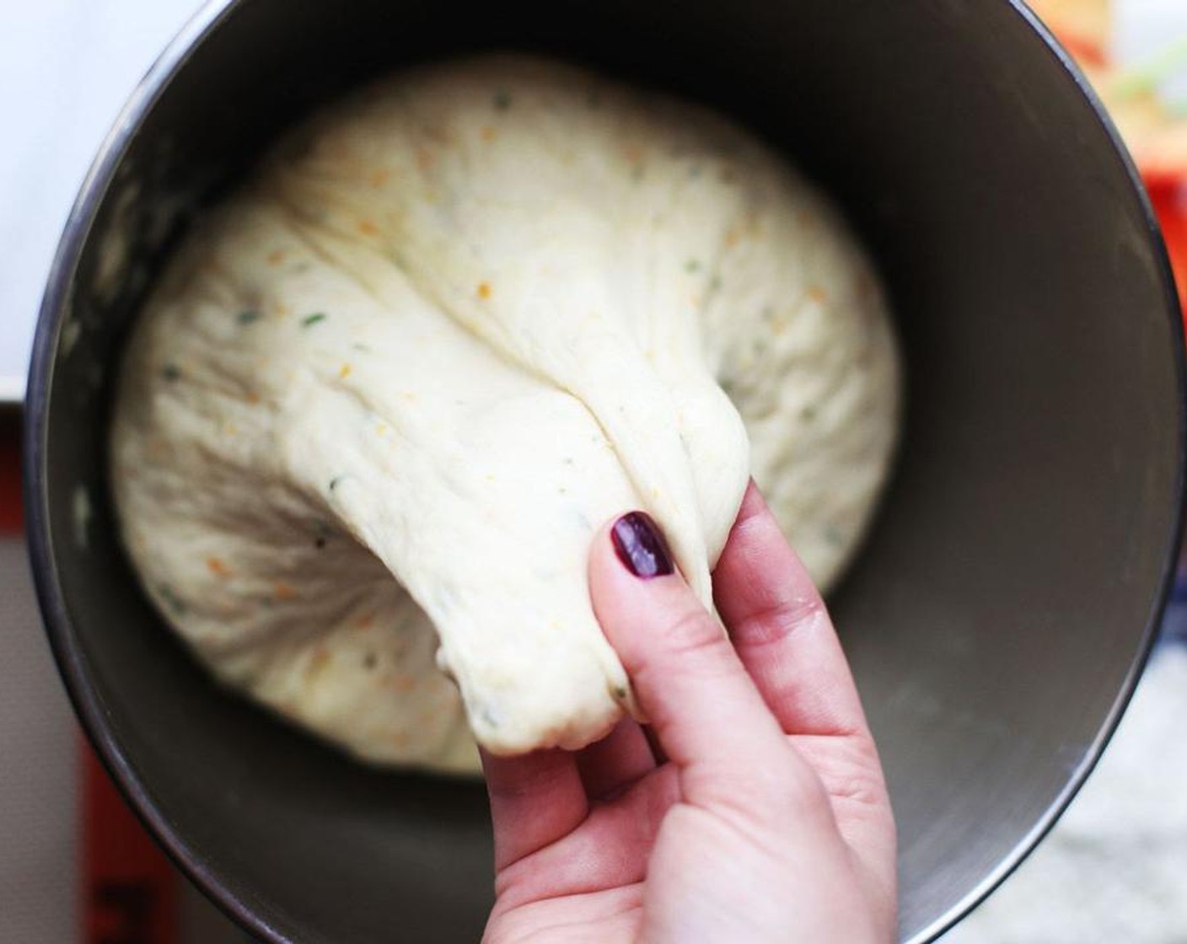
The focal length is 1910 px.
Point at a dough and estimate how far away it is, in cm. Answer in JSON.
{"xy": [486, 400], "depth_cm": 41.3}
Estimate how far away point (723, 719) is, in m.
0.357
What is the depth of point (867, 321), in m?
0.485
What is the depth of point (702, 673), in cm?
35.9
